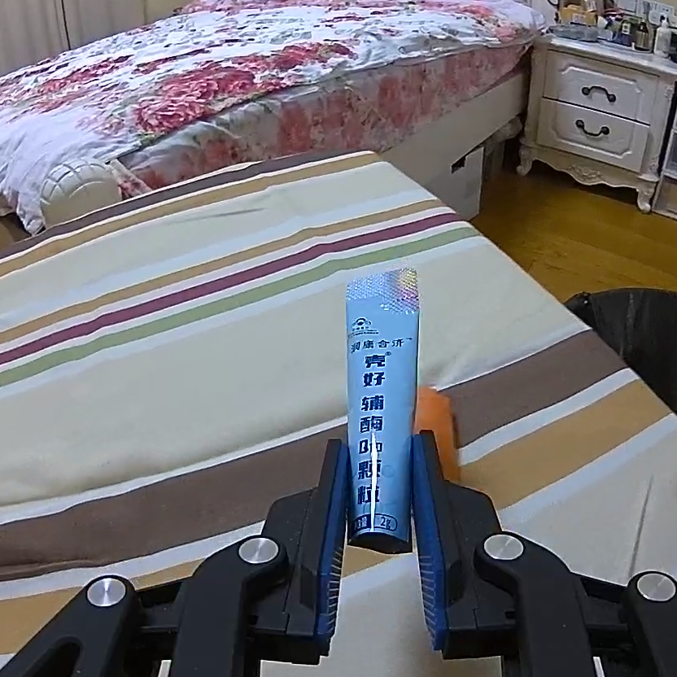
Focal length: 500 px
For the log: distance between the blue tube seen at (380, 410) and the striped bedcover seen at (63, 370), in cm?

roughly 20cm

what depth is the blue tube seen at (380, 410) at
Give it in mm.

Looks like 121mm.

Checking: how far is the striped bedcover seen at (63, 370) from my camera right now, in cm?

About 23cm.

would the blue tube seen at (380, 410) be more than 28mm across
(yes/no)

no

